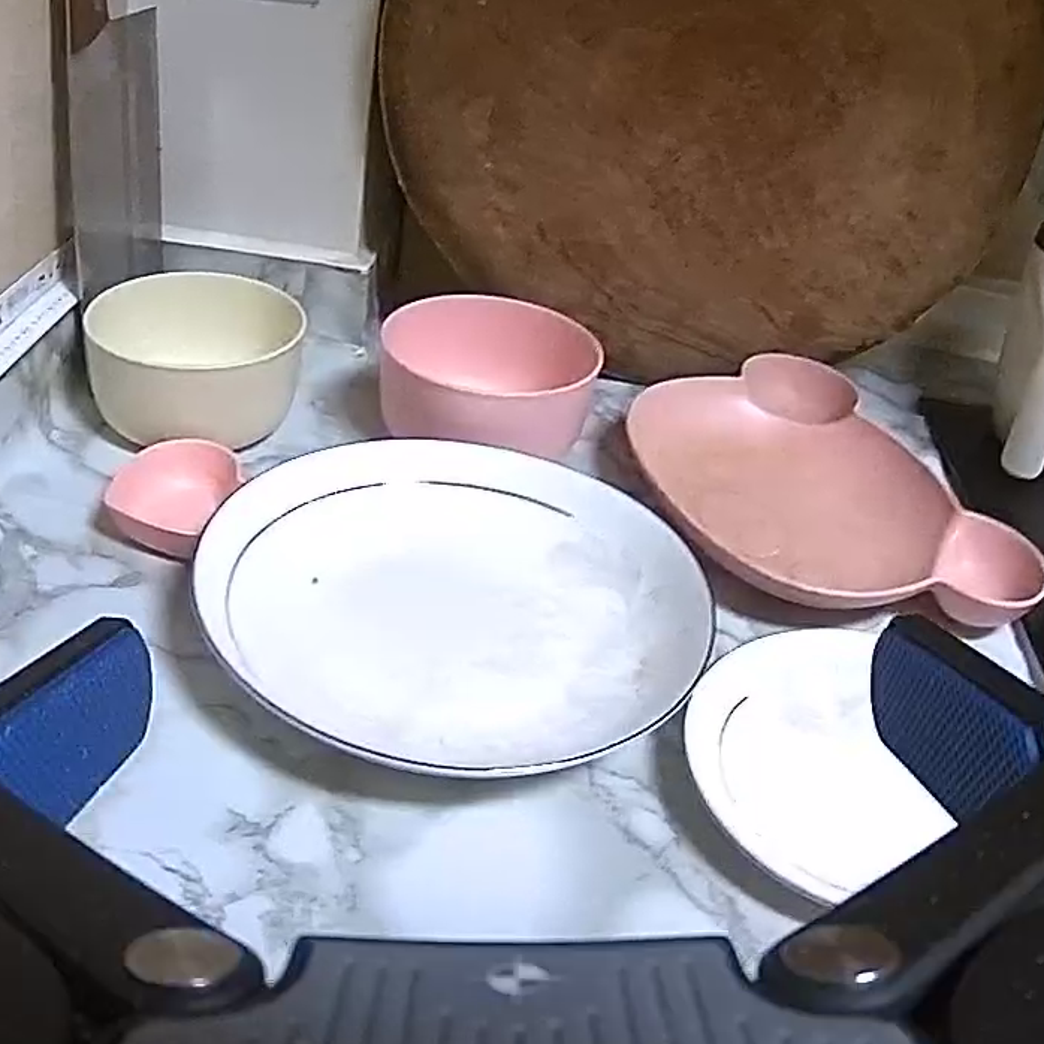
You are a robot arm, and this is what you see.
The z-distance from the camera to the pink bowl at <495, 344> is 62.0 cm.
The distance from the camera to the pink bear-shaped plate at <769, 467> is 60.0 cm.
The white plate at <437, 608> measures 20.1 cm across.
Seen from the camera, the white plate at <437, 608> lies at a depth of 46.1 cm.
